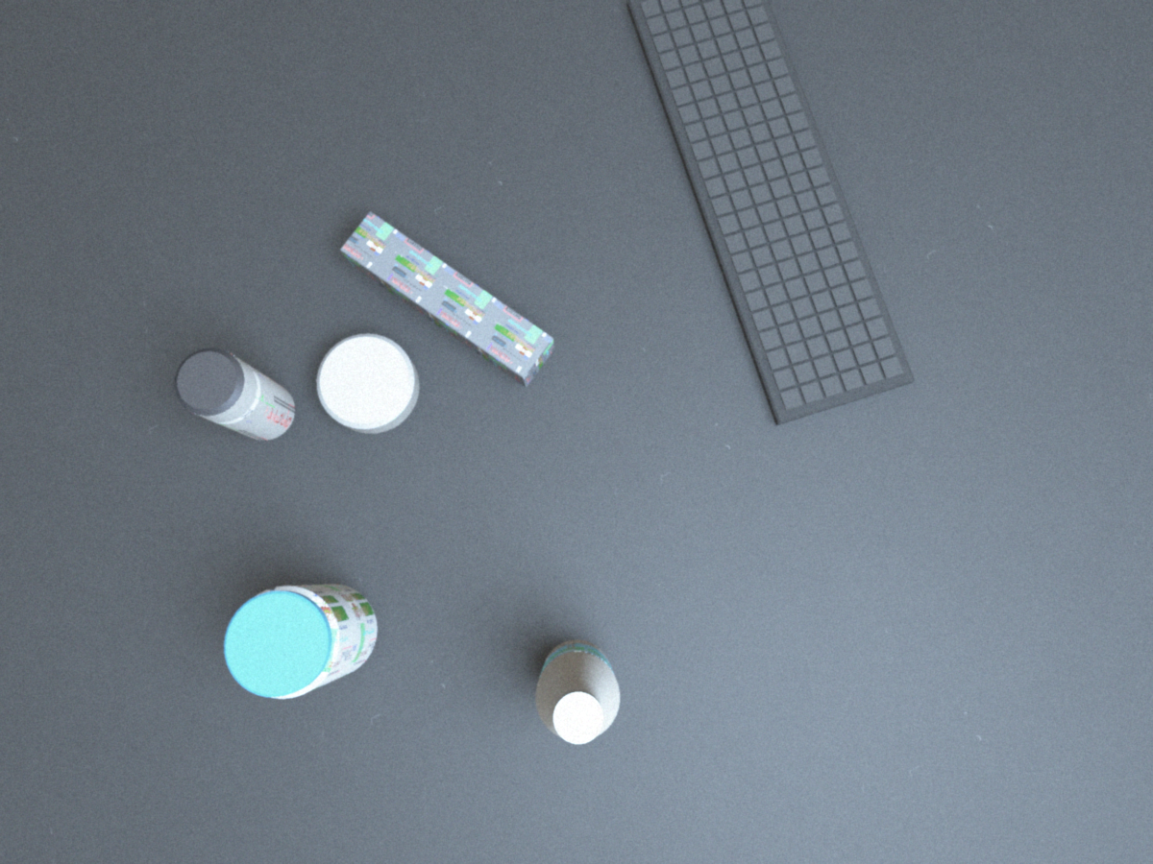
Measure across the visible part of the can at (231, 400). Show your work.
Physical size ≈ 5.1 cm
Opposite edges: (222, 424), (247, 365)
Size in the image = √((247 − 222)² + (424 − 365)²) = 64 px
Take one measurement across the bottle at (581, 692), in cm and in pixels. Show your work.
Physical size ≈ 5.8 cm
Opposite edges: (539, 678), (618, 705)
Size in the image = √((618 − 539)² + (705 − 678)²) = 83 px
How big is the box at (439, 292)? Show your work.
Physical size ≈ 20.4 cm
Opposite edges: (354, 233), (542, 364)
Size in the image = √((542 − 354)² + (364 − 233)²) = 229 px
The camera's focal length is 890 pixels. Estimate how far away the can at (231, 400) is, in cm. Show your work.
Depth = focal length × physical size / size in the image = 890 × 5.1 / 64 = 70.9 cm
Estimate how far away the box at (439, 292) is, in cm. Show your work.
Depth = focal length × physical size / size in the image = 890 × 20.4 / 229 = 79.3 cm
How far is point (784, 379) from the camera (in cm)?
79.6
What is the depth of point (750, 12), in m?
0.85
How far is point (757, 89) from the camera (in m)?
0.84
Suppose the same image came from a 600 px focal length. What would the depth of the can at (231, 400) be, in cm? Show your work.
Depth = focal length × physical size / size in the image = 600 × 5.1 / 64 = 47.8 cm
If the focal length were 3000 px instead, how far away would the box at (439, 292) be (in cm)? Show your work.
Depth = focal length × physical size / size in the image = 3000 × 20.4 / 229 = 267.2 cm
